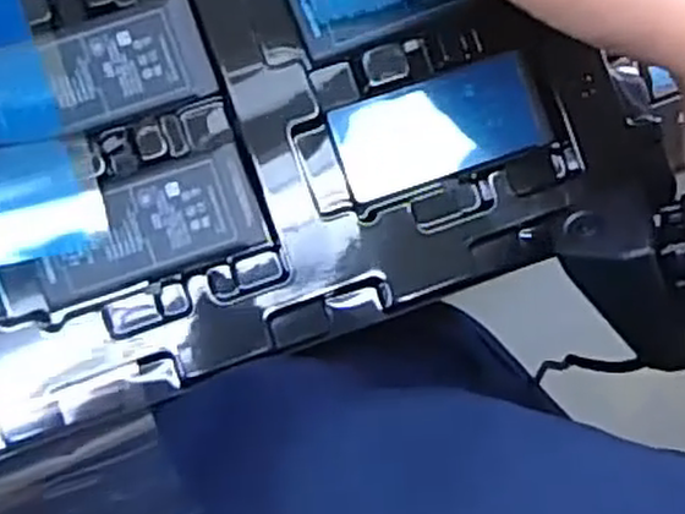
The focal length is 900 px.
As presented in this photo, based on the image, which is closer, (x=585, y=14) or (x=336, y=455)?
(x=336, y=455)

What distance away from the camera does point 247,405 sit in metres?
0.261

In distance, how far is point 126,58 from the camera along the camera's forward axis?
0.309 m

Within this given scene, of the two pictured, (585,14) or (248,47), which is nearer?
(585,14)

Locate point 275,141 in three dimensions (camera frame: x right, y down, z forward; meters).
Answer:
(-0.023, -0.040, 0.312)

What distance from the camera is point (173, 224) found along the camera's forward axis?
12.11 inches

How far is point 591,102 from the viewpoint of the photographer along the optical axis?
0.321m

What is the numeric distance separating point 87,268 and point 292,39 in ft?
0.352

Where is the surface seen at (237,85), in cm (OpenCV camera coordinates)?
(-3.6, -5.9, 30.9)

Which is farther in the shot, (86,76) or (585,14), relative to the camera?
(86,76)

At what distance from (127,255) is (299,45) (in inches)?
3.73

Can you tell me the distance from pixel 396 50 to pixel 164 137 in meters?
0.088

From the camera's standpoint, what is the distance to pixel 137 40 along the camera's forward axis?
31.0 centimetres

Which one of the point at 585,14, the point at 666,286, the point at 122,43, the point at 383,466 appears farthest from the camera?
the point at 122,43

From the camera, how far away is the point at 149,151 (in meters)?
0.308

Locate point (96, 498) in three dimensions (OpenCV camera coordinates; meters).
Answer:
(-0.068, 0.067, 0.248)

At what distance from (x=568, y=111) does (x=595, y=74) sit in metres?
0.016

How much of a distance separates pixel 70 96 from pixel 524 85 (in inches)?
6.28

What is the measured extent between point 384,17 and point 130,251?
4.80 inches

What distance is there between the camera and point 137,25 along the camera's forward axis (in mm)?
310

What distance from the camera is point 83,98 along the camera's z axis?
306mm

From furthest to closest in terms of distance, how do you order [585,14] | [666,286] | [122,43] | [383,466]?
[122,43] > [666,286] > [585,14] > [383,466]

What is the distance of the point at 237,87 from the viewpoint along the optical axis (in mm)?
309
